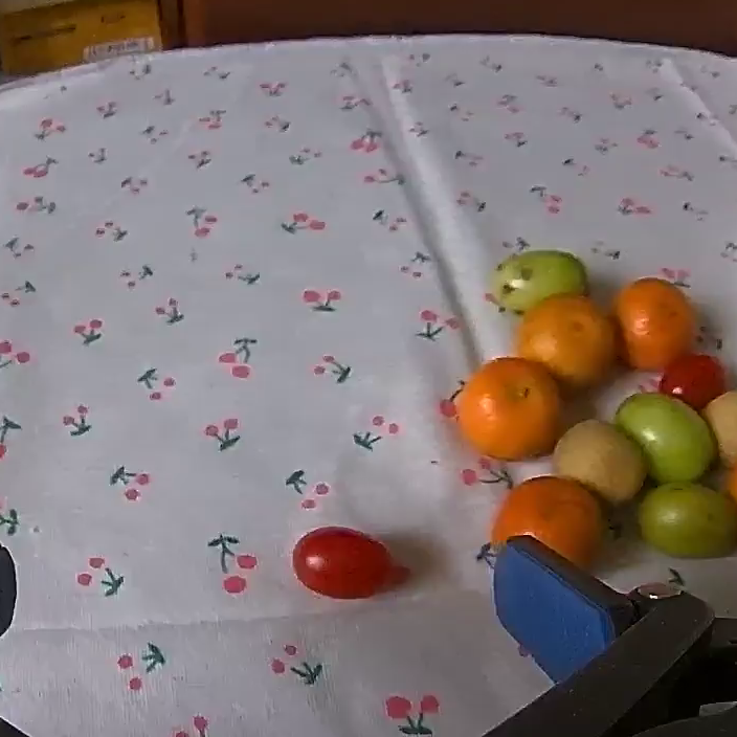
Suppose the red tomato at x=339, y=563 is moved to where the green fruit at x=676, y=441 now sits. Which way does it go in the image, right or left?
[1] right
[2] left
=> [1] right
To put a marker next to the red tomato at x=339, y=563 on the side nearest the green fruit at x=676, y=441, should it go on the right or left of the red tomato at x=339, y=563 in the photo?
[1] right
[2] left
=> [1] right
